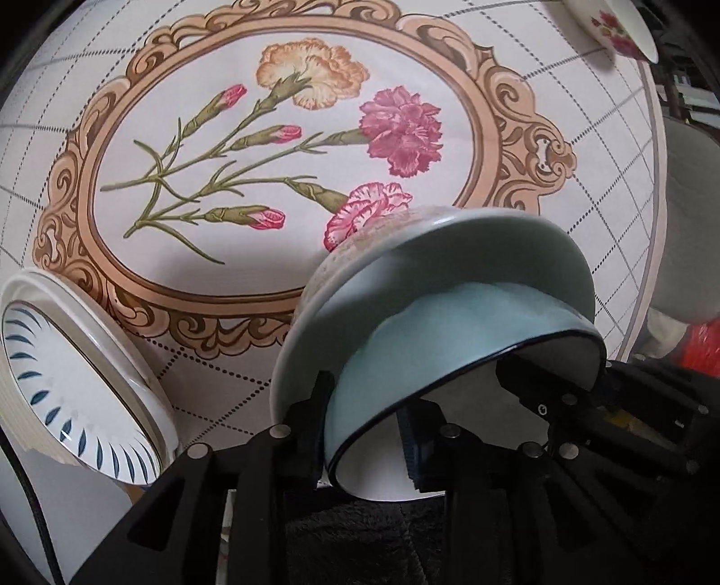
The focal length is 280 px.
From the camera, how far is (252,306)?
0.144 m

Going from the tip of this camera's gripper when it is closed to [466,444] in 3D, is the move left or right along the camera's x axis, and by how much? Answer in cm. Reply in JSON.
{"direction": "right", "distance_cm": 3.1}

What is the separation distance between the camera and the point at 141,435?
0.113 metres

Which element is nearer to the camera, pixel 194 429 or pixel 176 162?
pixel 176 162

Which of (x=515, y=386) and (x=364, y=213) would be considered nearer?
(x=515, y=386)

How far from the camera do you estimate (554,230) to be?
7.6 cm

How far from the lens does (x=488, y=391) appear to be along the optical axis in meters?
0.136

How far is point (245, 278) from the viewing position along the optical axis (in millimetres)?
137

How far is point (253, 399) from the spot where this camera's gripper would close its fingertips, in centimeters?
9.0

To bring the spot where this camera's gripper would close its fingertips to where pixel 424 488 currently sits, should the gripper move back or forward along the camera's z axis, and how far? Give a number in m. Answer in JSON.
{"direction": "back", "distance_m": 0.065}

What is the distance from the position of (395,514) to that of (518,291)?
8.70 inches

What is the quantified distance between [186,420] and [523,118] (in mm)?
320

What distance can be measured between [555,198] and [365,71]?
0.146 metres

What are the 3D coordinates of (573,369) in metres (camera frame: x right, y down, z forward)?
(0.085, 0.026, 0.085)

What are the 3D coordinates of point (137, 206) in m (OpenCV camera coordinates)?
(-0.122, -0.054, 0.106)

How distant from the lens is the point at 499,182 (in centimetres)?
13.6

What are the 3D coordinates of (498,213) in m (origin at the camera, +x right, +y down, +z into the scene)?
(0.038, -0.026, 0.067)

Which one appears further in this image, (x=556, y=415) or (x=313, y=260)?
(x=313, y=260)

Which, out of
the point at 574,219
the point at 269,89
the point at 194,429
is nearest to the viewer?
the point at 269,89

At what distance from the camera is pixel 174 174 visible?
0.105m

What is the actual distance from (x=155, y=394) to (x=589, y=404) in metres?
0.200

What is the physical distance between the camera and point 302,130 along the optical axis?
11.0 centimetres

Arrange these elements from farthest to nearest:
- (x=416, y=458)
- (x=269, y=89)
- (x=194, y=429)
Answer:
1. (x=194, y=429)
2. (x=269, y=89)
3. (x=416, y=458)

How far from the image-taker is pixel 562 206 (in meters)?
0.149

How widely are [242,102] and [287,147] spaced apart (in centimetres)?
3.5

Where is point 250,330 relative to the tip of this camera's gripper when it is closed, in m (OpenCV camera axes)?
(-0.064, -0.020, 0.019)

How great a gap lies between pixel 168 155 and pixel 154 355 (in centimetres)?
12.6
